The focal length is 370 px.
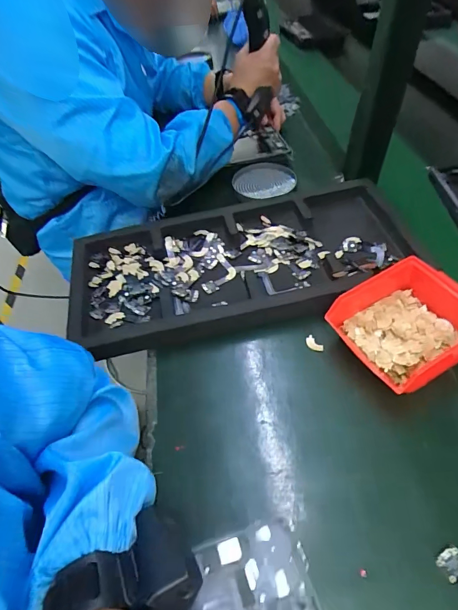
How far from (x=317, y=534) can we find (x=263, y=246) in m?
0.373

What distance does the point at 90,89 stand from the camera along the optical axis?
0.536 meters

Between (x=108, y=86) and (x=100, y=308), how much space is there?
1.068 feet

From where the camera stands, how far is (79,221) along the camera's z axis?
72.2 centimetres

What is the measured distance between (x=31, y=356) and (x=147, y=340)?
0.171 metres

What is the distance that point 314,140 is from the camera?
91.5cm

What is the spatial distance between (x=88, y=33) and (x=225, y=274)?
0.405 meters

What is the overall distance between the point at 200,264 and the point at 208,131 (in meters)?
0.244

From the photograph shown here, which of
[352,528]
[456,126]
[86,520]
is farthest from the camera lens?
[456,126]

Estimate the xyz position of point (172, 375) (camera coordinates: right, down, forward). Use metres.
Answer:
(-0.070, 0.086, 0.461)

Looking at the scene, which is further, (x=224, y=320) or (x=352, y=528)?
(x=224, y=320)

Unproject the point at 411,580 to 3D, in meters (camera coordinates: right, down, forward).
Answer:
(0.149, 0.226, 0.307)

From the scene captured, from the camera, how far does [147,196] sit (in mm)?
605

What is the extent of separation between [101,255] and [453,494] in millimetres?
532

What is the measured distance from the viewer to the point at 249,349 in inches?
18.33

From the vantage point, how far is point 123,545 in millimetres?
273

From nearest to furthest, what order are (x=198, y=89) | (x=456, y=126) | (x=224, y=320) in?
1. (x=224, y=320)
2. (x=198, y=89)
3. (x=456, y=126)

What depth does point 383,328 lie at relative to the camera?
17.64 inches

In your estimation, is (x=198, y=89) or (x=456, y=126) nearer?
(x=198, y=89)

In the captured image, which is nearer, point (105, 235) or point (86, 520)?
point (86, 520)

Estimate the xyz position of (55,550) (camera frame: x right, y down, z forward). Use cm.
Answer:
(-11.6, 16.4, 25.0)

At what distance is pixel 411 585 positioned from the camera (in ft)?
1.002

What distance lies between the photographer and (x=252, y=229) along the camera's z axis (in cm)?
59.5
